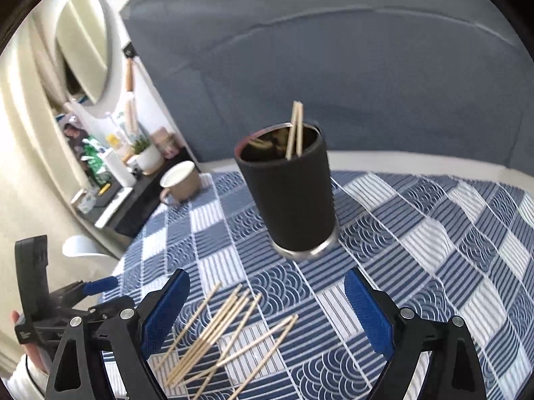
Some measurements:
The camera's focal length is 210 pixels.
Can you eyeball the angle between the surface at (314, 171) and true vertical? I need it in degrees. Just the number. 1
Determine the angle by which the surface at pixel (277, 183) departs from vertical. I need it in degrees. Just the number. 3
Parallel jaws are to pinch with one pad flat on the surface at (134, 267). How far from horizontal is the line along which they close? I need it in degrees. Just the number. 90
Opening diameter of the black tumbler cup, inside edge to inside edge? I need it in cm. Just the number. 10
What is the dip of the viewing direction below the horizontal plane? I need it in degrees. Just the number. 40
